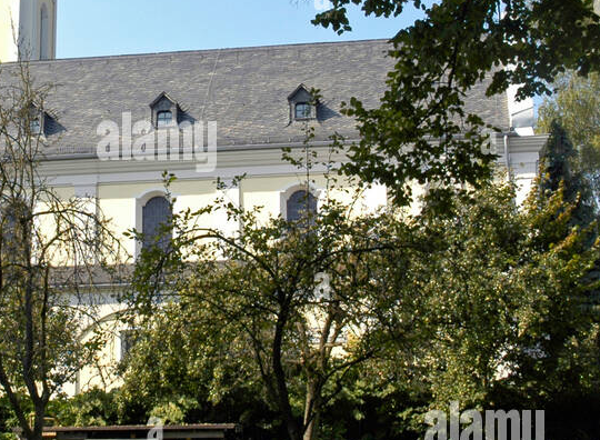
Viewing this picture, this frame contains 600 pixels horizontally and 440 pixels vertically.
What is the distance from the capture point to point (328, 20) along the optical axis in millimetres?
11871

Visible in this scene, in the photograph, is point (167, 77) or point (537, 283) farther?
point (167, 77)

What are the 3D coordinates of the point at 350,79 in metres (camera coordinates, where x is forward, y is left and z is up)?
(35.88, -1.68, 4.84)

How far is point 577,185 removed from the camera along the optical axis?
37.8 metres

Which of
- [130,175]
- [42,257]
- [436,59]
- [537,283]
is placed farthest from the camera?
[130,175]

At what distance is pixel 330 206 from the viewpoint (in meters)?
13.5

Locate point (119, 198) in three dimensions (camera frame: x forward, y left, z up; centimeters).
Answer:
(3272, 581, 70)

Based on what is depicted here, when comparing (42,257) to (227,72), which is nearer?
(42,257)

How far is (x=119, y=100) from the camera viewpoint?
35.9 m

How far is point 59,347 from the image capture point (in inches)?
712

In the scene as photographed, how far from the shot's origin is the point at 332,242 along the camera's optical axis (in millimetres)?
11878

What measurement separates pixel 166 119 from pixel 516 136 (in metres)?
11.2

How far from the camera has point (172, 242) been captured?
438 inches

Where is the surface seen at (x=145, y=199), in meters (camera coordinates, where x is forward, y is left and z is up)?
(32.84, 4.99, 0.66)

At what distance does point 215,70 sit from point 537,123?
11.5 metres

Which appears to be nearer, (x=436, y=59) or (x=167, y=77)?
(x=436, y=59)

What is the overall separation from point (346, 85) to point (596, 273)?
1053 centimetres

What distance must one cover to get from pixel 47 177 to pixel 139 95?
5.68 metres

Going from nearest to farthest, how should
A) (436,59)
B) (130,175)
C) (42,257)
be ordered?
(436,59)
(42,257)
(130,175)

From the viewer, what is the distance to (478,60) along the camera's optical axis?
10865 mm

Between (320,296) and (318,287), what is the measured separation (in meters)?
1.07

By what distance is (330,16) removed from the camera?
1185 centimetres

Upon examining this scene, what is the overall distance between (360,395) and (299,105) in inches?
461
